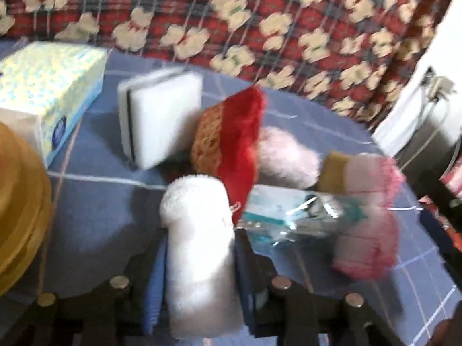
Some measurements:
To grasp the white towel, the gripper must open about 3 centimeters.
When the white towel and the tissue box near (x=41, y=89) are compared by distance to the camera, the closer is the white towel.
